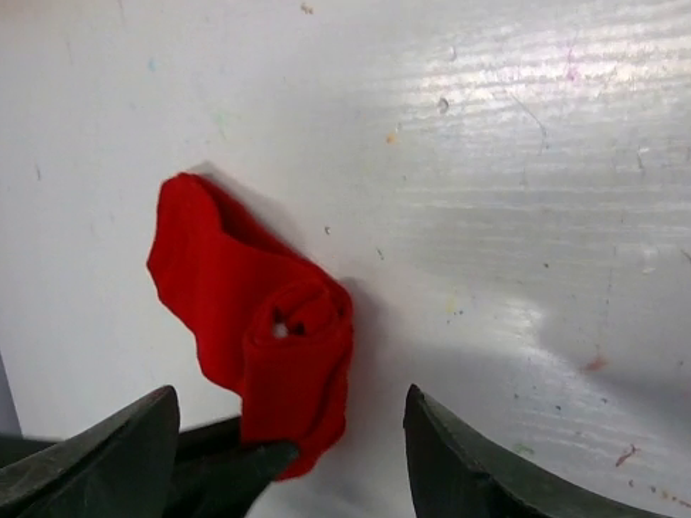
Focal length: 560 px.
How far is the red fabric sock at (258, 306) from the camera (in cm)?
24.9
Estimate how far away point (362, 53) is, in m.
0.179
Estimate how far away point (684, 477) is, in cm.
14.5
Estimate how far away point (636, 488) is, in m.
0.155
